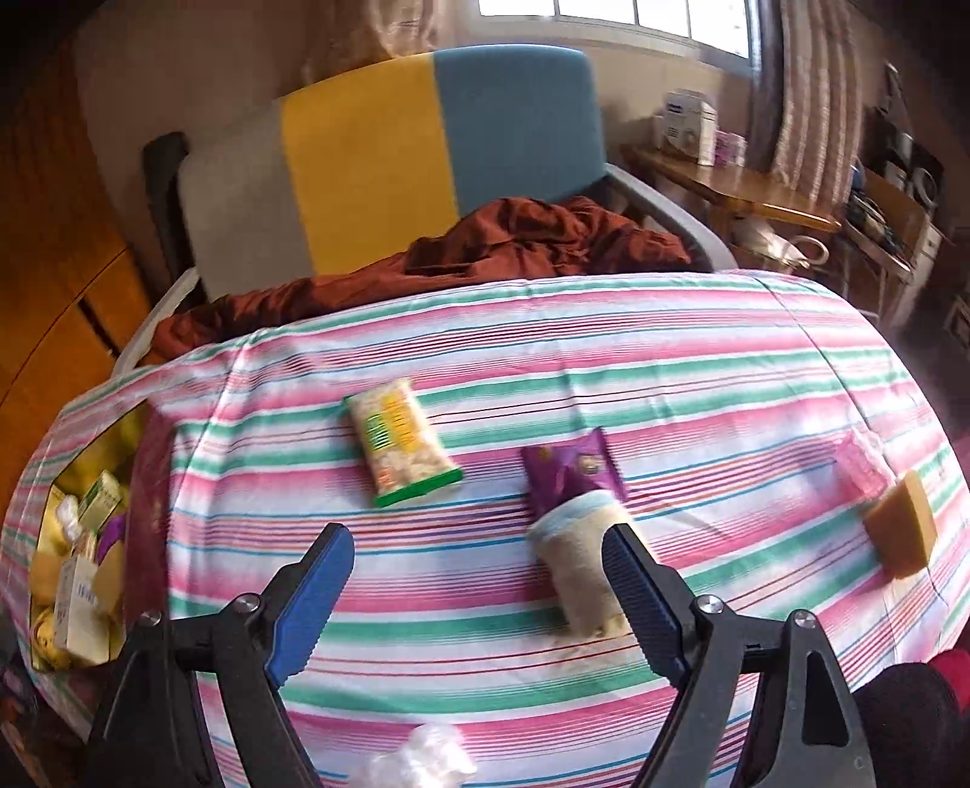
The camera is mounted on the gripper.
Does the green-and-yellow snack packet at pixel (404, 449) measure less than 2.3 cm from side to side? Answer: No
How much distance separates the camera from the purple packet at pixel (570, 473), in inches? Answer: Its depth is about 8 in.
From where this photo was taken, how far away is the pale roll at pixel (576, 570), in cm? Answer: The depth is 17 cm.
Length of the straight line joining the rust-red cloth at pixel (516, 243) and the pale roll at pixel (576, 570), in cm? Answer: Around 49 cm, point to point.
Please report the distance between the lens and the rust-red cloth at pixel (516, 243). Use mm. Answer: Depth: 513 mm.
